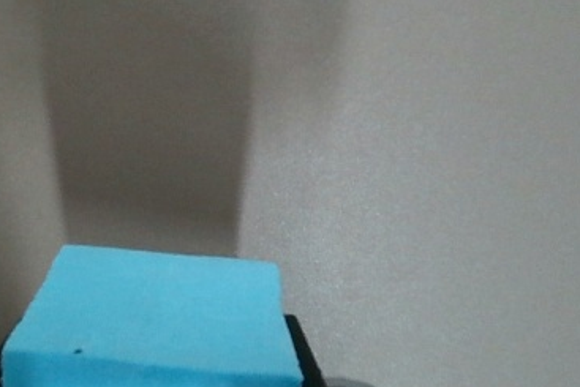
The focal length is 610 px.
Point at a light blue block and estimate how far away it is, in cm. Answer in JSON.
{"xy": [150, 370], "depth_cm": 11.8}
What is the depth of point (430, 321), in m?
0.229
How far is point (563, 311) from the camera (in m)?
0.224
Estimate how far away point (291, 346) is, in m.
0.132
